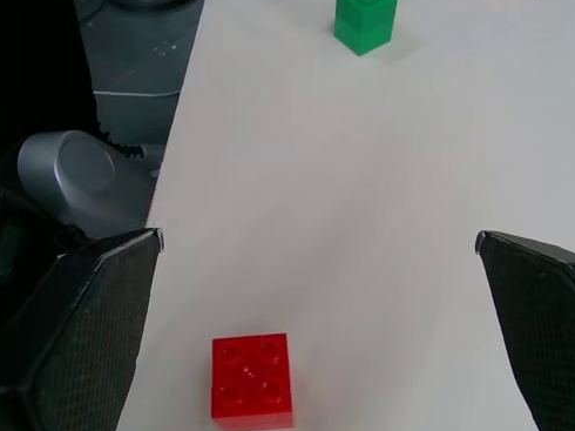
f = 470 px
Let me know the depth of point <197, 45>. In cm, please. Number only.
37.5

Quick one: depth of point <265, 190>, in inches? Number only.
10.9

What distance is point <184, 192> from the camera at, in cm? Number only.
27.9

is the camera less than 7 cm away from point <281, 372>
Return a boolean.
false

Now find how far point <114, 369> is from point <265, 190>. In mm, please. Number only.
208

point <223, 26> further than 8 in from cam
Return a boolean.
true

